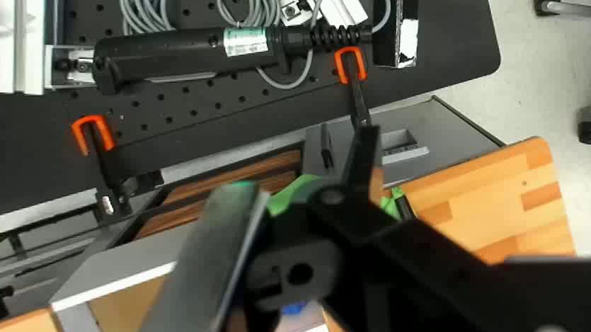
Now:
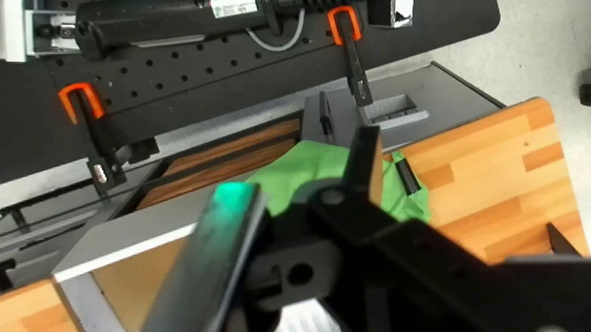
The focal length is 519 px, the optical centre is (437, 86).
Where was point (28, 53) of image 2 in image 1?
[46, 86]
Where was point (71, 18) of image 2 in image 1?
[88, 52]
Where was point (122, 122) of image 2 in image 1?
[130, 154]
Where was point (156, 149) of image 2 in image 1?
[160, 181]
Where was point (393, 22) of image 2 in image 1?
[398, 62]
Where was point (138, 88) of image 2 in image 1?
[148, 121]
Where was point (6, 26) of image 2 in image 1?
[27, 60]
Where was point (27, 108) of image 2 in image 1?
[40, 138]
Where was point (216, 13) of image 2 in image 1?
[229, 52]
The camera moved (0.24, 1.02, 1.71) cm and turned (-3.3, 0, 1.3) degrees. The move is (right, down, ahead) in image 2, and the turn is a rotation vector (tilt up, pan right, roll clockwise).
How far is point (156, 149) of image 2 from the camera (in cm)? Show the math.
In image 1: (160, 181)
Lens distortion: small
With the camera's turn undone = (160, 181) rotated by (3.3, 0, -1.3) degrees = (164, 157)
Shift in x = 164 - 156 = 8 px, too small to triangulate
Depth by eye: about 62.5 cm
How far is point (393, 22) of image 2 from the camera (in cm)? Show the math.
In image 1: (398, 62)
Lens distortion: small
With the camera's turn undone = (398, 62) rotated by (3.3, 0, -1.3) degrees = (397, 33)
Shift in y = 33 - 22 = 11 px
Pixels from centre = 33 - 86 = -53 px
Depth = (focal length * move down - pixels from centre * move ahead) / shift = (519 * 1.02 - (-53) * 1.71) / 11 = (529.38 - (-90.63)) / 11 = 620.01 / 11 = 56.4 cm
